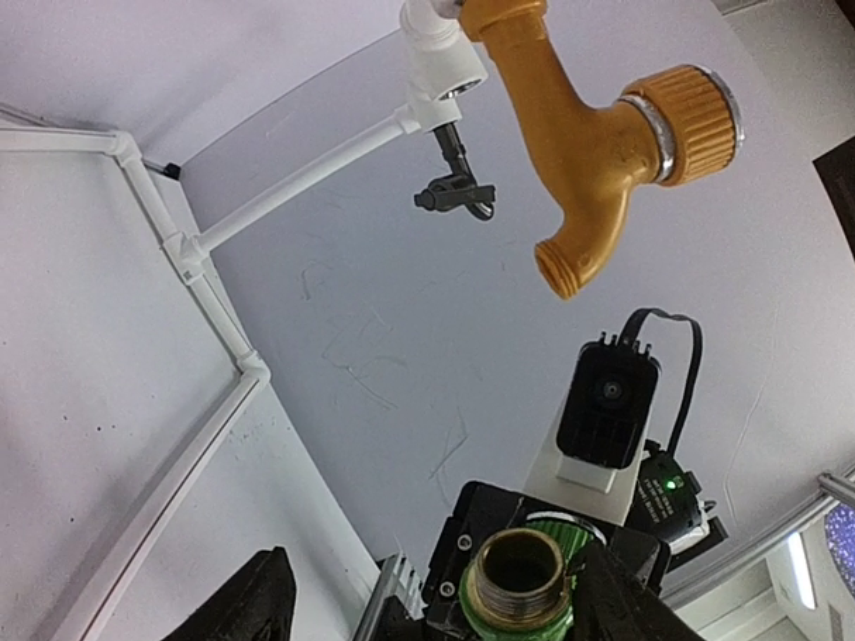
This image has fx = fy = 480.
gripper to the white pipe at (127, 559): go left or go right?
left
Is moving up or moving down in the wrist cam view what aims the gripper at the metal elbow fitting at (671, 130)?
up
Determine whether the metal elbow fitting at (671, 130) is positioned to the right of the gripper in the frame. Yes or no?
yes
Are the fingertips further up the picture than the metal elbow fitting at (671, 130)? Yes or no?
no
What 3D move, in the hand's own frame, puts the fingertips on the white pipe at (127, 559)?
left 0.245 m, down 0.202 m and forward 0.123 m
